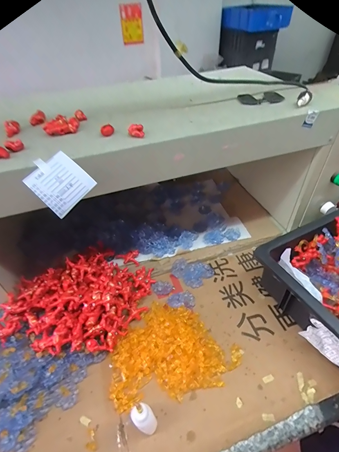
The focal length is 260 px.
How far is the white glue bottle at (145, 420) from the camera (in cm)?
31.3
